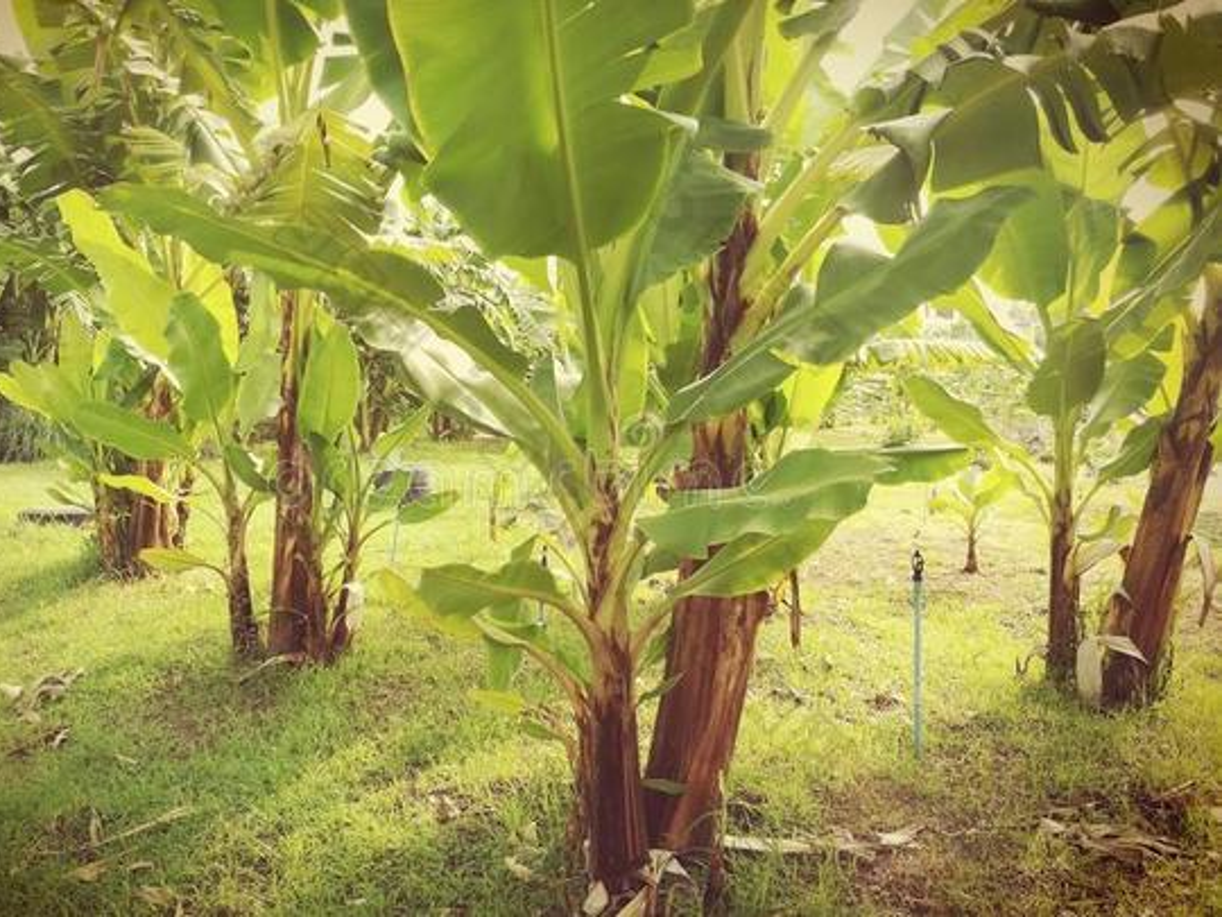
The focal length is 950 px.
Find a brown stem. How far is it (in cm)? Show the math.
Position in the image: (709, 619)
Edges: (689, 843), (743, 157)
Size in the image = √((743 − 689)² + (843 − 157)²) = 688 px
Real size ≈ 204.1 cm
Depth = focal length × real size / size in the image = 950 × 204.1 / 688 = 281.8 cm
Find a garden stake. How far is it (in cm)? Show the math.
Position in the image: (917, 641)
Edges: (917, 549), (917, 759)
Size in the image = 759 − 549 = 210 px
Real size ≈ 74.1 cm
Depth = focal length × real size / size in the image = 950 × 74.1 / 210 = 335.2 cm
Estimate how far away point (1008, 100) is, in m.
2.440
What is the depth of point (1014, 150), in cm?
244.3
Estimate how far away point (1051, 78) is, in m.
2.403
